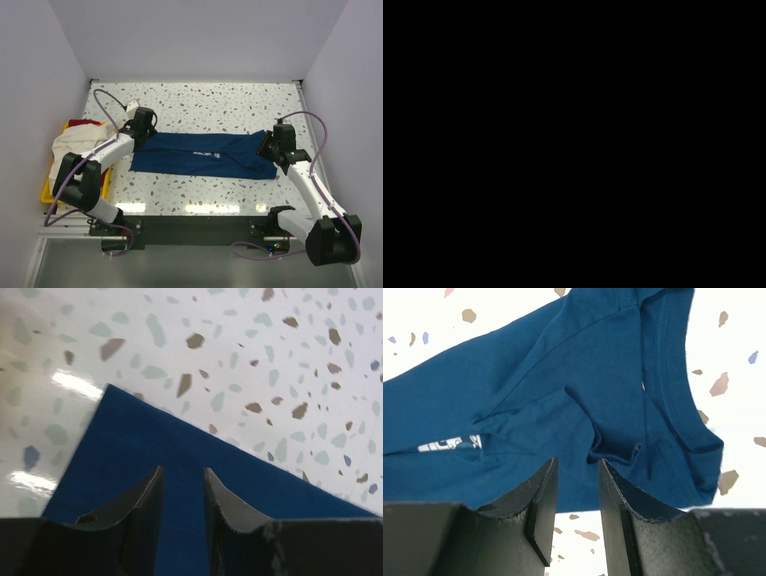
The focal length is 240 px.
> From the camera's point of view, which is nearer: the point at [617, 463] or the point at [541, 512]?
point at [541, 512]
> Give me the range from the camera to the navy t-shirt seen at [532, 378]. [m] No need to be exact. Number only.
0.25
> Is the point at [528, 344] more distant from the camera than 0.4 meters? Yes or no?
No.
> Taking the point at [664, 446] as the reference, how far behind it is the point at [475, 363] in depth in m? No need to be exact. Number only.
0.04
> Tell me the distance between the camera and the point at [619, 333]. [m] No need to be exact. Number only.
0.21
> Estimate how far from the lens the point at [589, 391] is. [m] No need to be exact. Number only.
0.23
> How far is the point at [589, 391] away from the navy t-shirt seen at [532, 378] in m? No need to be exact. Number only.
0.06
> what's the real distance the point at [619, 333] to the point at [617, 463]
[m] No need to be exact. Number only.
0.12
